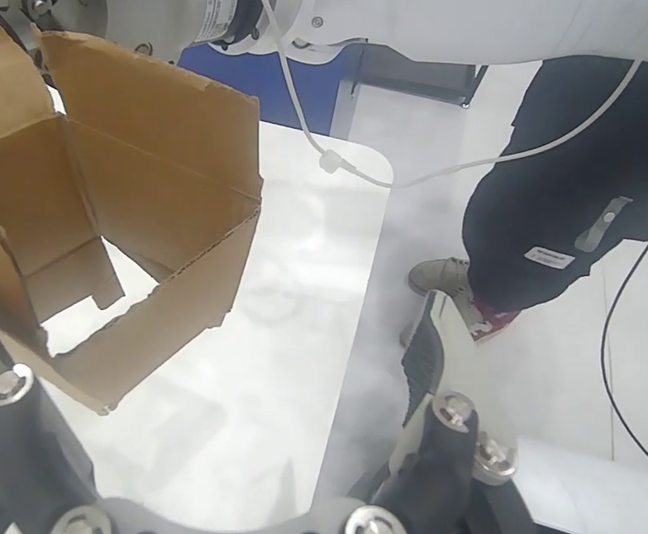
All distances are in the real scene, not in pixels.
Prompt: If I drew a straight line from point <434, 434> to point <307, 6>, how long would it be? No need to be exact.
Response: Approx. 0.23 m

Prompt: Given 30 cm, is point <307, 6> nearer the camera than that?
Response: Yes

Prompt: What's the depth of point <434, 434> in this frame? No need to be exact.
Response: Approx. 0.08 m

